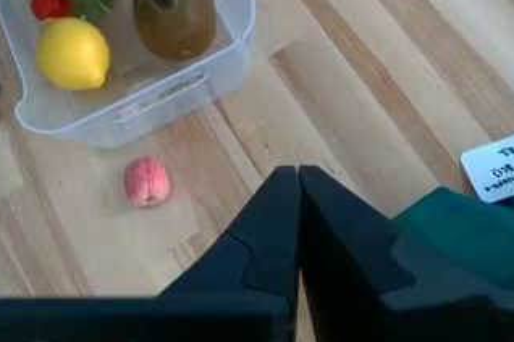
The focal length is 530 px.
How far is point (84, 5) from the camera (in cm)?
38.1
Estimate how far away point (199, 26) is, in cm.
34.0
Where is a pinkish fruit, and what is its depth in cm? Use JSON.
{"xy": [147, 181], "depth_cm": 32.9}
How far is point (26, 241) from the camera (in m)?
0.334
